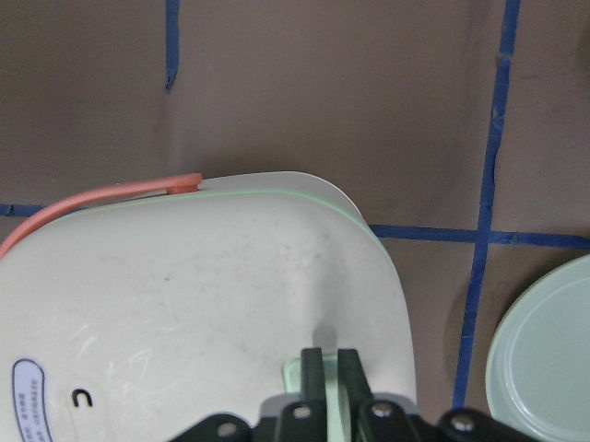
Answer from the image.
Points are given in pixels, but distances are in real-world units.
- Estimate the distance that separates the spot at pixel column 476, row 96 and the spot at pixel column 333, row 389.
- They're about 24.8 centimeters apart.
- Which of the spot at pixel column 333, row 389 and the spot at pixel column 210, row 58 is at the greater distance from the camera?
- Probably the spot at pixel column 210, row 58.
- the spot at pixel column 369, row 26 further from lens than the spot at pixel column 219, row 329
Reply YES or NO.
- YES.
